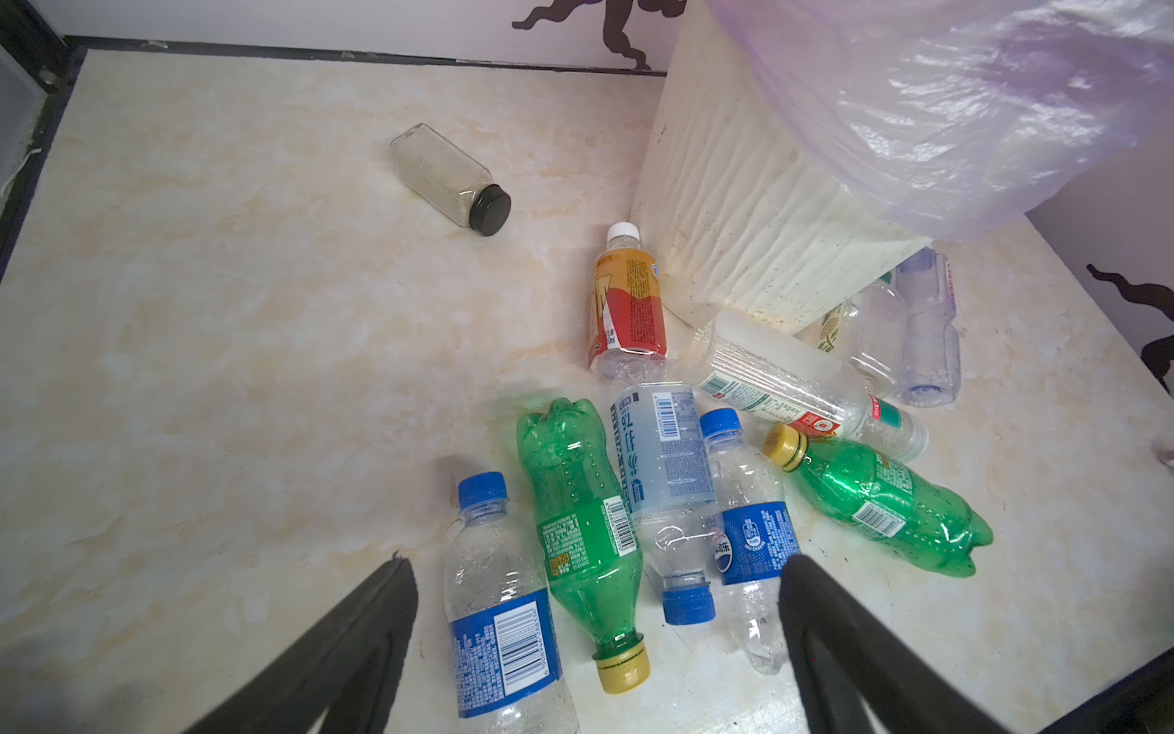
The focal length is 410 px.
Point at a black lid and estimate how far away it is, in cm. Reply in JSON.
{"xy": [491, 205], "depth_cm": 35.7}
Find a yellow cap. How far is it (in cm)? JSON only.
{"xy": [625, 668], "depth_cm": 22.8}
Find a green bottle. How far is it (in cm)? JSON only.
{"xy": [593, 554], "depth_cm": 23.2}
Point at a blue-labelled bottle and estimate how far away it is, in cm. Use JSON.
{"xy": [511, 686], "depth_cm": 20.1}
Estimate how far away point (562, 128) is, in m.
0.469
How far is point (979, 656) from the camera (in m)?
0.313
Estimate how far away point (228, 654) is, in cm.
22.8
